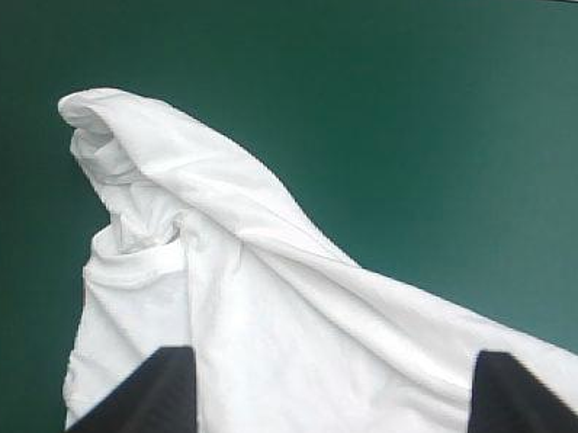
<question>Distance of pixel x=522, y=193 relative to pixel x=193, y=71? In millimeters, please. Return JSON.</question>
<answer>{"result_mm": 335}</answer>
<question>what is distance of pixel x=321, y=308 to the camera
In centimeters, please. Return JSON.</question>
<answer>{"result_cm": 50.9}</answer>
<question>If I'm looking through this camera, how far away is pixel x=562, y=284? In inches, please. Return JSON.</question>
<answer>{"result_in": 18.9}</answer>
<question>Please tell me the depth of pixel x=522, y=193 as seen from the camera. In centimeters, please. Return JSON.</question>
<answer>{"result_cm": 52.7}</answer>
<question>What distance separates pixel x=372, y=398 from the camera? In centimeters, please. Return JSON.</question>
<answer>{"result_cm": 46.9}</answer>
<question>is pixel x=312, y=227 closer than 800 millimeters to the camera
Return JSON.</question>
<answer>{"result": true}</answer>
